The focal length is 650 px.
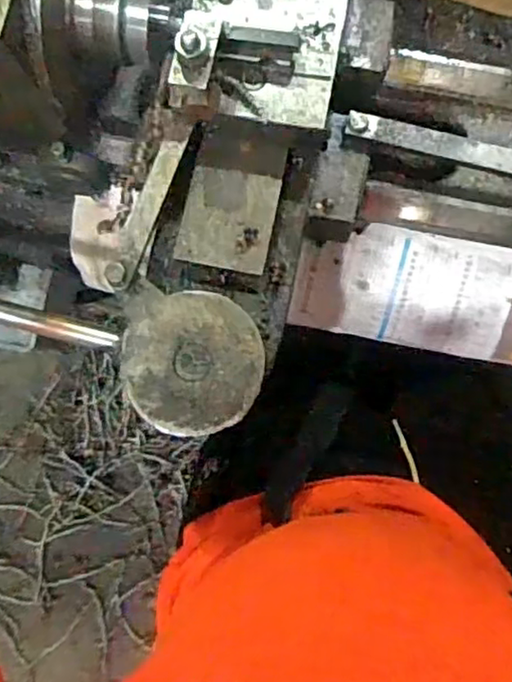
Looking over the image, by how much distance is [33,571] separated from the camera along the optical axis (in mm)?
1317

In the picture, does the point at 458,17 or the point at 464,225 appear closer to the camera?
the point at 464,225

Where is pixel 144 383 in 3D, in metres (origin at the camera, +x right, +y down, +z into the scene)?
(-0.077, 0.029, 0.460)

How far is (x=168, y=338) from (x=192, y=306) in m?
0.03

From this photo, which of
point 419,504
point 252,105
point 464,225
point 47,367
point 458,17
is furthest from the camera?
point 47,367

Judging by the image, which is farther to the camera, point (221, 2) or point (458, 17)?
point (458, 17)

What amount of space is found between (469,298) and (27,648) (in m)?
1.11

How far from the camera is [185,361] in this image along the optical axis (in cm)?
46.2

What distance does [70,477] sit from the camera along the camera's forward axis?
1330 millimetres

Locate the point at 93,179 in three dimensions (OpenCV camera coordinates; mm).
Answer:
(-137, -137, 544)

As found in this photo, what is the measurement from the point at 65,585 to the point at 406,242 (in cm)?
103.5

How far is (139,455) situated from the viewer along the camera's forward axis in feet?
4.22

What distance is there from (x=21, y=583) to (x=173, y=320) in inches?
41.19

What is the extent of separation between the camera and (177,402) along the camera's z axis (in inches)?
17.99

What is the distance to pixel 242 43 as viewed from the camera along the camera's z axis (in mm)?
436

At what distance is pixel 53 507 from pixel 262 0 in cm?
111.1

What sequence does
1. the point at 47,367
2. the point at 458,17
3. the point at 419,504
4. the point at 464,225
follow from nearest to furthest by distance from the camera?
the point at 464,225
the point at 419,504
the point at 458,17
the point at 47,367

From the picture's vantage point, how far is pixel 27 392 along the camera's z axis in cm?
133.4

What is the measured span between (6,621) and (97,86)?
1.10m

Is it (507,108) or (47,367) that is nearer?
(507,108)

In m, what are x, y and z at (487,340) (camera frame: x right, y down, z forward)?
(0.217, -0.001, 0.610)

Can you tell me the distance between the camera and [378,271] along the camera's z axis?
2.005 ft

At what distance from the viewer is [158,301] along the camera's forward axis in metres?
0.47
